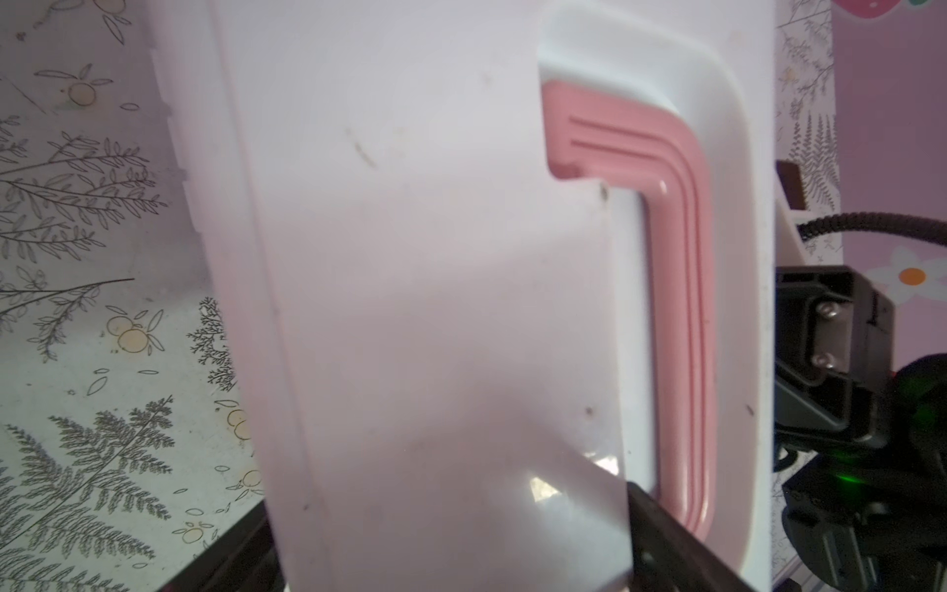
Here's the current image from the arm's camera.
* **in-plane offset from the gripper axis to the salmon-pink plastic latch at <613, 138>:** 3.5 cm to the right; 8.6 cm up.
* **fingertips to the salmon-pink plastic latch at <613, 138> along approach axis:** 1.9 cm.
